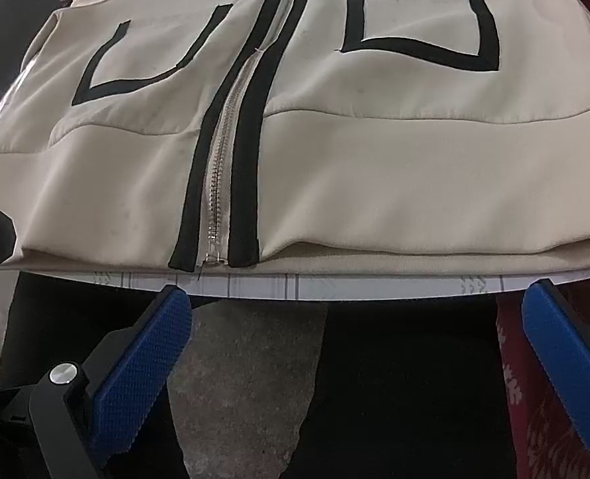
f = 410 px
Query: In this image, which is closer: the spot at x=285, y=359 or the spot at x=407, y=292?
Result: the spot at x=407, y=292
Query: checking depth order, the spot at x=136, y=180 or the spot at x=261, y=33 nearer the camera?
Result: the spot at x=136, y=180
Query: Tell me how far into the scene the spot at x=473, y=23 sits, measured from the camera.
Result: 26.4 cm
Query: The spot at x=547, y=35 is how far from the camera?
Result: 23.9 cm
Query: Quick one: depth of the spot at x=245, y=40?
Result: 28.9 cm
Query: Estimate the distance that separates the spot at x=407, y=292 and the spot at x=473, y=23.
Result: 22.3 cm
Query: Tell me how far it is between the spot at x=261, y=33 and the spot at x=547, y=35.
Result: 22.9 cm
Query: Distance from the spot at x=245, y=40 to the spot at x=285, y=359?
Result: 54.0 cm
